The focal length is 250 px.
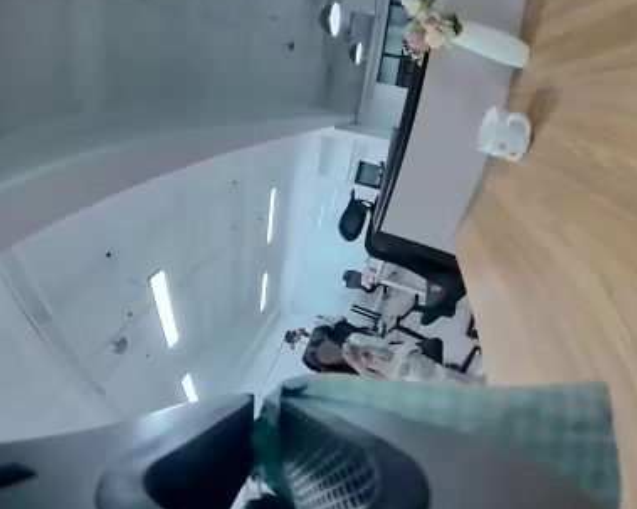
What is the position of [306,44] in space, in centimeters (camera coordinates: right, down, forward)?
(-5.9, -424.8, 438.4)

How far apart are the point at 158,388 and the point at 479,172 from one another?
17.097 feet

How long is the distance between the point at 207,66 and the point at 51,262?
2980 millimetres

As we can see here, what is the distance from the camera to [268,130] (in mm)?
2292

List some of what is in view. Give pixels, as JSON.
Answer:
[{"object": "checked teal fabric", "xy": [488, 415]}]

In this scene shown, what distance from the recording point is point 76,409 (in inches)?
76.84

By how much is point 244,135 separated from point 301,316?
536.1 cm

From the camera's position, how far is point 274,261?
6.13m

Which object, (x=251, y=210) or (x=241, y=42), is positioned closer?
(x=241, y=42)

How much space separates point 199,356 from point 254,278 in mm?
2221

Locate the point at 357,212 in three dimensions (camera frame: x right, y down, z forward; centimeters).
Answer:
(22.3, -23.9, 146.3)

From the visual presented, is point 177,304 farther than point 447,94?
Yes

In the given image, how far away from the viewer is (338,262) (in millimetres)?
6003

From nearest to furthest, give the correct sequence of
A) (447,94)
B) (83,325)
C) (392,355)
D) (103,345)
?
(447,94)
(392,355)
(83,325)
(103,345)

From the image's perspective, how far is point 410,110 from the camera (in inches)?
27.19

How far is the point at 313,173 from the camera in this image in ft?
17.65

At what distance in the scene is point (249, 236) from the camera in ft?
17.09

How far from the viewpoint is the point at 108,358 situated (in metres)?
2.50
